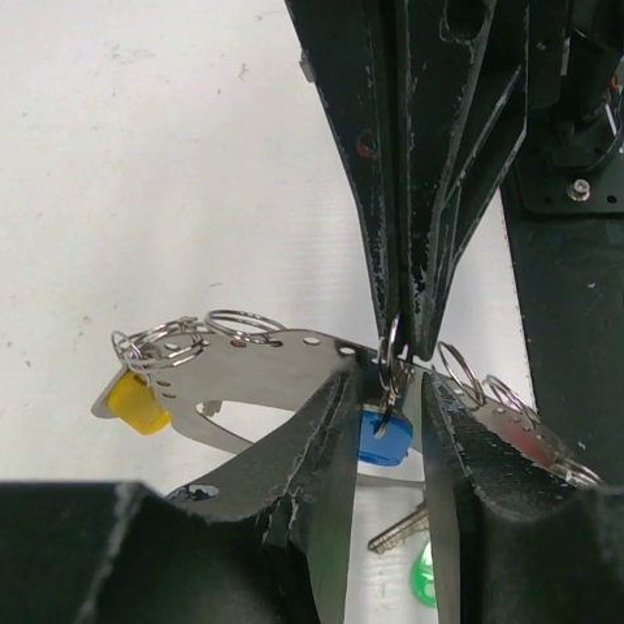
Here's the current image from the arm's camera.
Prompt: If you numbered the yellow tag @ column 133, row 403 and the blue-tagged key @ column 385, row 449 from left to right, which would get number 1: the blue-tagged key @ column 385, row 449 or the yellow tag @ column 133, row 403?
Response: the yellow tag

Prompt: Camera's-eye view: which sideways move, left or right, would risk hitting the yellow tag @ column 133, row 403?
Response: left

